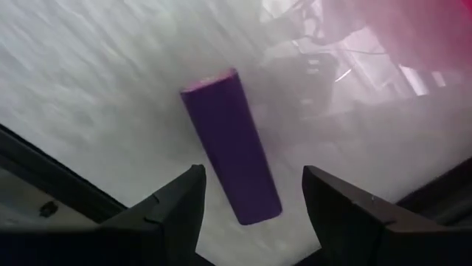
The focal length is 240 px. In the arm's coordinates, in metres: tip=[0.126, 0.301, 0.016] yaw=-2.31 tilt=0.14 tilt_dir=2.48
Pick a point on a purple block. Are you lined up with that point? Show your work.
Purple block: pixel (232, 148)
Where the gripper would land: (256, 168)
Error right in the image ≈ -0.012 m
Error up in the image ≈ 0.011 m
Image right, in the arm's axes = (cos(yaw), sin(yaw)) = (cos(-2.31), sin(-2.31)) = (-0.674, -0.739)
Image up, in the arm's axes = (-sin(yaw), cos(yaw)) = (0.739, -0.674)
Move = error right * image right + error up * image up = -0.012 * (-0.674, -0.739) + 0.011 * (0.739, -0.674) = (0.016, 0.001) m
New position = tip + move = (0.126, 0.301) + (0.016, 0.001) = (0.142, 0.302) m
Distance to move = sqrt(0.016^2 + 0.001^2) = 0.016 m
Lined up (within 0.02 m)? 0.016 < 0.02, so yes
